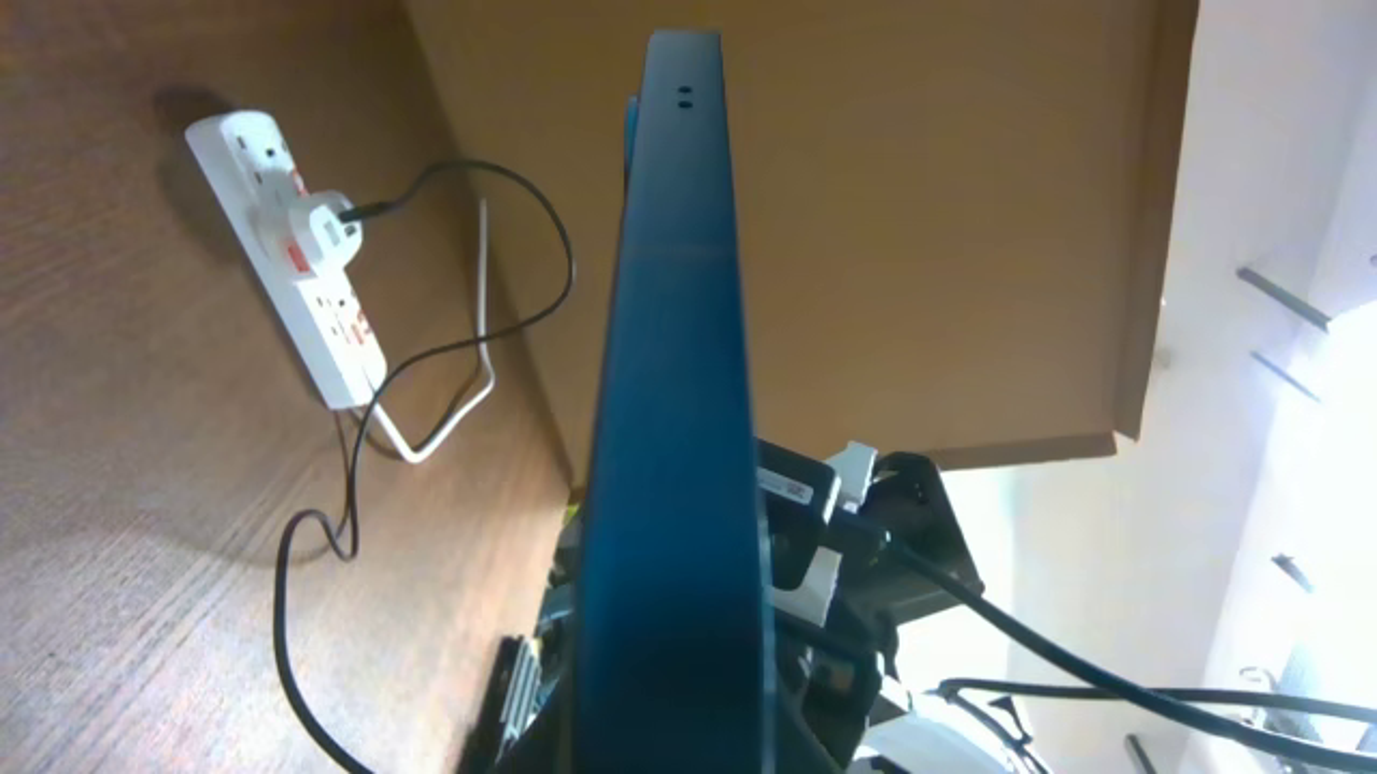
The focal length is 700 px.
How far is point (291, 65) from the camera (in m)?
0.532
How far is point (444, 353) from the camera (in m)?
0.708
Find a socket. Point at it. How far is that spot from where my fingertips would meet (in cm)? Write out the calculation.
Where the fingertips would meet: at (683, 635), depth ≈ 9.5 cm
Socket: at (237, 140), depth ≈ 42.5 cm
Forward = object depth - fingertip depth = 42.5 - 9.5 = 33.0 cm
Right of the fingertips ≈ -27.8 cm
Down from the fingertips ≈ -18.6 cm
Distance = √(forward² + right² + down²) = √(33.0² + (-27.8)² + (-18.6)²) = 47.0 cm
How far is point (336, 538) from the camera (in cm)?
49.9
